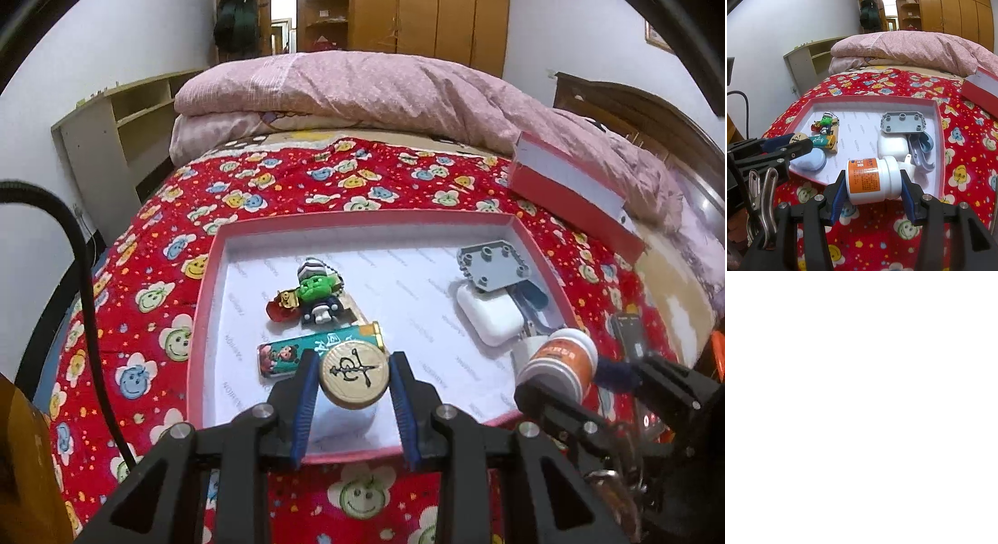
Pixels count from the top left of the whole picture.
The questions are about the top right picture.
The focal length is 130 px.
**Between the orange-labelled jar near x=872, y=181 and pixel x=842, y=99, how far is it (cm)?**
approx 21.7 cm

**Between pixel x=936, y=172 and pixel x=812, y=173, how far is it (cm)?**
approx 19.2 cm

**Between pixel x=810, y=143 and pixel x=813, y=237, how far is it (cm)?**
approx 12.8 cm

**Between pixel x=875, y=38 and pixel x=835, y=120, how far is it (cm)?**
approx 68.3 cm

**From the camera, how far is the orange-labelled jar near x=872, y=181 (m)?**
The depth is 0.090 m.

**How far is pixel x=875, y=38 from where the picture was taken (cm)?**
About 61.6 cm.

